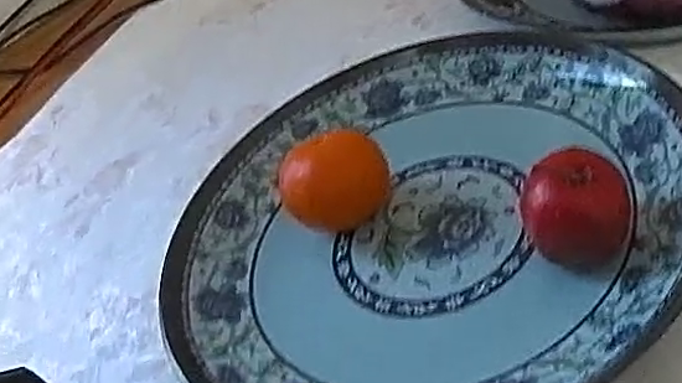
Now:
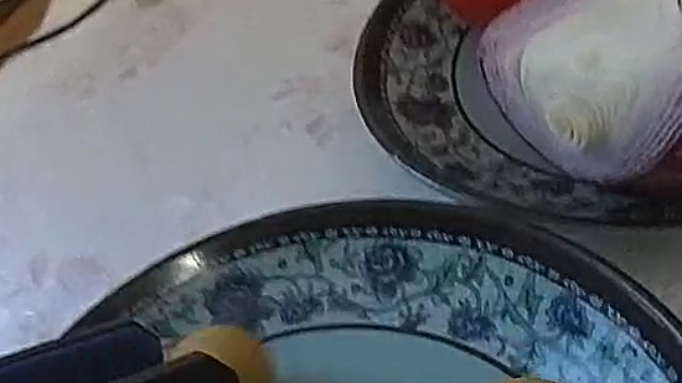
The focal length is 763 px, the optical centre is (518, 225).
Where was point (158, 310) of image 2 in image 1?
[330, 105]
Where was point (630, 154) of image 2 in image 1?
out of view
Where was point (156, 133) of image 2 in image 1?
[294, 36]
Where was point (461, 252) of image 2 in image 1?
[528, 55]
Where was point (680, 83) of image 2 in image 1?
out of view
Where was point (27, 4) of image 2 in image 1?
out of view
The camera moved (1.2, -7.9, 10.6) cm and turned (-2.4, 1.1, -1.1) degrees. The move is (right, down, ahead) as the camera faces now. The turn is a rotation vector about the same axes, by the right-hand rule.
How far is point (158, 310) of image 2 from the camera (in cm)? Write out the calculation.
Match in image 1: (330, 105)
Lens distortion: too large to triangulate
Depth by eye ~ 17.0 cm
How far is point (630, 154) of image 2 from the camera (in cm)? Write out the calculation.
Match in image 1: out of view, so can't triangulate
Depth by eye ~ 13.9 cm
